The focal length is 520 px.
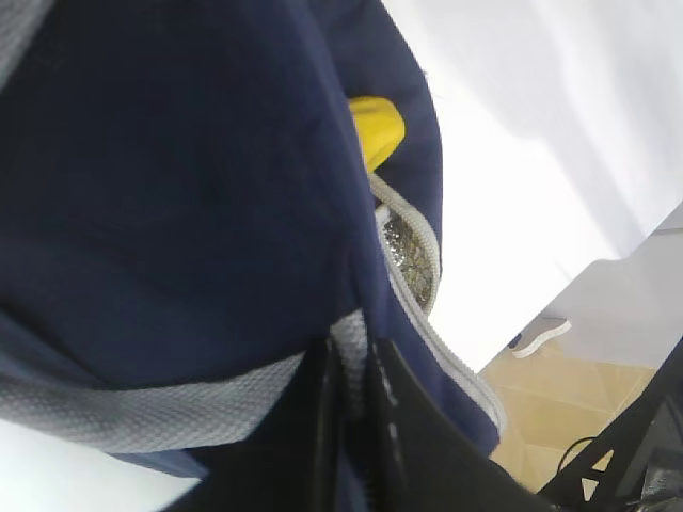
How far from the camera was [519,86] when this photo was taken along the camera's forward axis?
0.47m

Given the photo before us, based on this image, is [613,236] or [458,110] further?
[613,236]

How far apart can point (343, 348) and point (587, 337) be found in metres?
1.64

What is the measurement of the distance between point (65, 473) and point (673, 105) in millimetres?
677

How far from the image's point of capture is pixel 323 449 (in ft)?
0.25

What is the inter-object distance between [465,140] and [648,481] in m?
0.45

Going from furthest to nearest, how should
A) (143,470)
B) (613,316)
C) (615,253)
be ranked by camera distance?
(613,316) → (615,253) → (143,470)

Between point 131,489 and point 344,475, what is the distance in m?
0.22

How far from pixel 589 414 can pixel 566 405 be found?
13.1cm

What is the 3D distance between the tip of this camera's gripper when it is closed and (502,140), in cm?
37.2

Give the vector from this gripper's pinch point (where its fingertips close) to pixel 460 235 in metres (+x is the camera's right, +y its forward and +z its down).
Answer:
(0.091, 0.294, -0.034)

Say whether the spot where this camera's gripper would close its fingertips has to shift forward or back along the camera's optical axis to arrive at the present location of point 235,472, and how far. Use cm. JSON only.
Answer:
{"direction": "back", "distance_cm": 5.2}

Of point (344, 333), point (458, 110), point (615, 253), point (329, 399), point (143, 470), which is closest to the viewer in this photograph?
point (329, 399)

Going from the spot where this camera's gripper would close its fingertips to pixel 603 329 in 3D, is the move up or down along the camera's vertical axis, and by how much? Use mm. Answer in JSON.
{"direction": "down", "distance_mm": 223}

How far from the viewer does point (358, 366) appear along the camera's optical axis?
0.350 feet

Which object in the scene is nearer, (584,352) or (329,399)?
(329,399)

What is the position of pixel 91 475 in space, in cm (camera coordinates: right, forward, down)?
(-12.5, 26.5, 11.9)

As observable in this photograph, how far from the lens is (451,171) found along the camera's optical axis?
41.4 centimetres

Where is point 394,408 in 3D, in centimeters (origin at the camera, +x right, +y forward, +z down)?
(0.9, 8.6, 2.8)

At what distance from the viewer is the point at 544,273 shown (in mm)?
465

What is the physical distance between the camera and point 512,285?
442mm

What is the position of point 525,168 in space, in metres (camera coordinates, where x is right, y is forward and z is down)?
(0.161, 0.461, -0.061)

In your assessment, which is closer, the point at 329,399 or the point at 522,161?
the point at 329,399

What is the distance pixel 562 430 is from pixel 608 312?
0.51 meters

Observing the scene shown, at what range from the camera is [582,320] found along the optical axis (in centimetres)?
150.1

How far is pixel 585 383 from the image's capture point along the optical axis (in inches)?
70.23

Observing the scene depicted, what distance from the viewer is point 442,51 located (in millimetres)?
416
